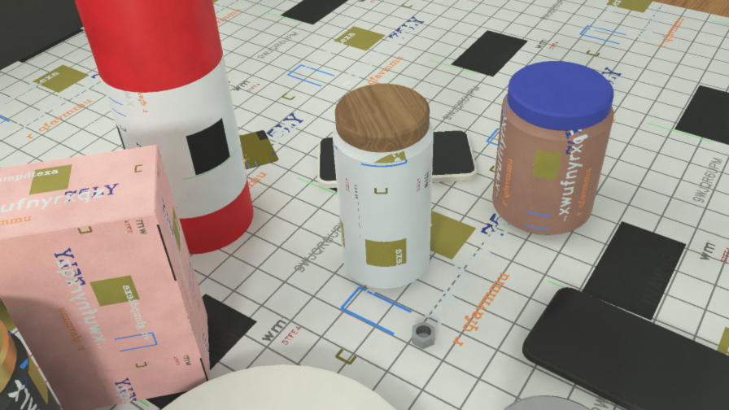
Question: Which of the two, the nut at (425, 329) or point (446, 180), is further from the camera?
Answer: Point (446, 180)

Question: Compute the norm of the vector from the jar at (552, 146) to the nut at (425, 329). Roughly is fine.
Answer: 16 centimeters

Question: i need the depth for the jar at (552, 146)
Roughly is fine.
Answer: 51 centimeters

